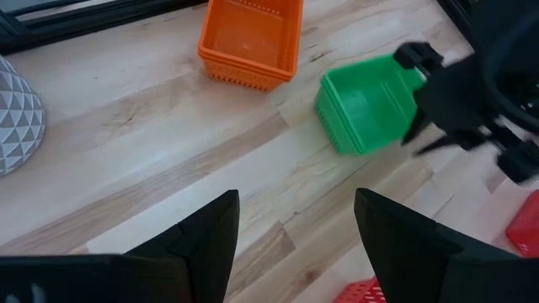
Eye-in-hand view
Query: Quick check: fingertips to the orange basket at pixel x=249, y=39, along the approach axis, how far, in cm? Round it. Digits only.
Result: 32
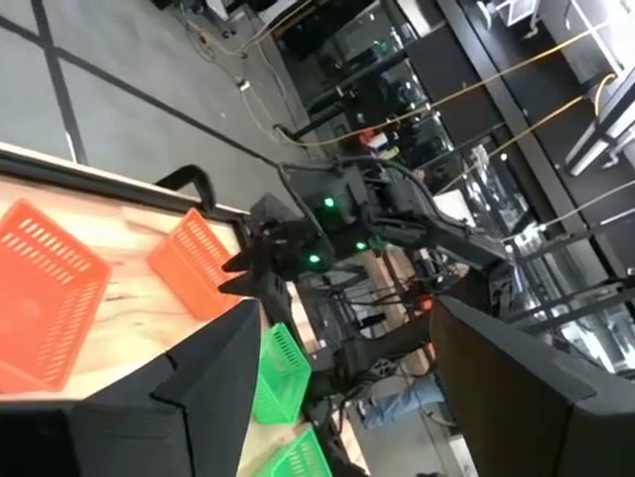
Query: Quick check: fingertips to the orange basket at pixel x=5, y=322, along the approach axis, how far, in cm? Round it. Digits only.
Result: 24
